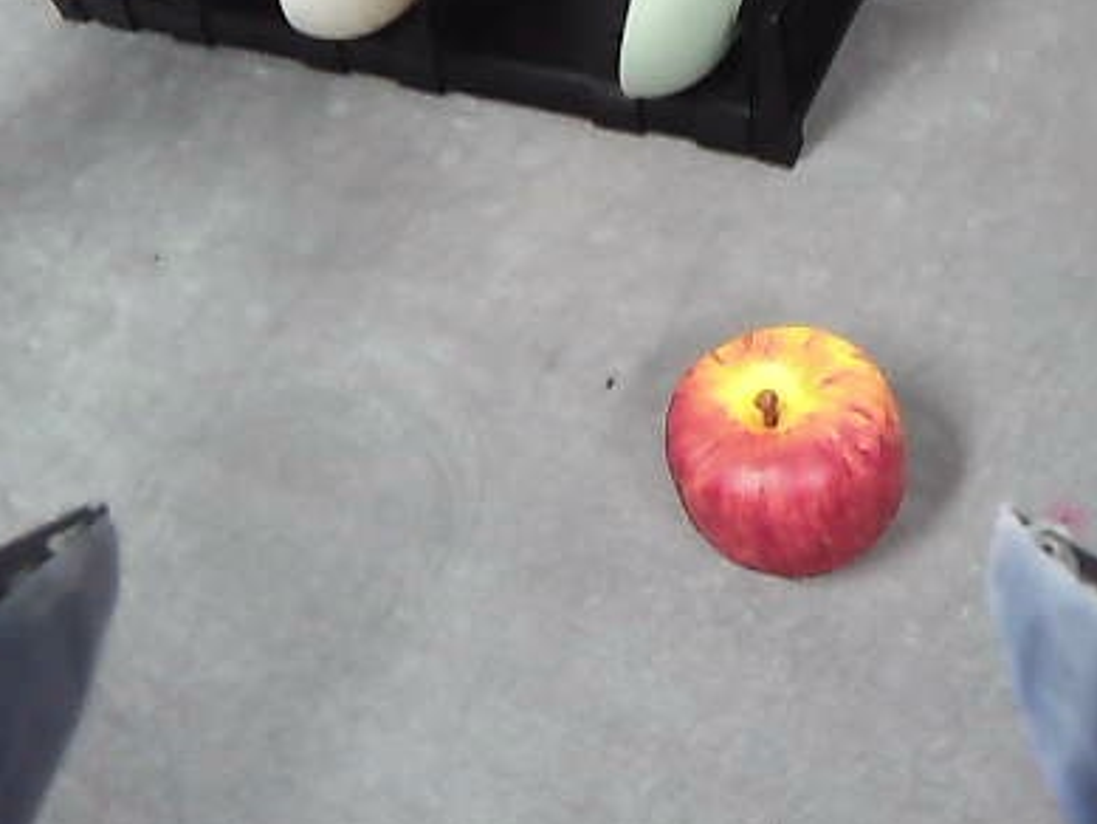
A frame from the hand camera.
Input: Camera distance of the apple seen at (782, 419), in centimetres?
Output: approximately 37.1 centimetres
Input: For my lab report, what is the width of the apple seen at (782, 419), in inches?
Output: approximately 2.7 inches
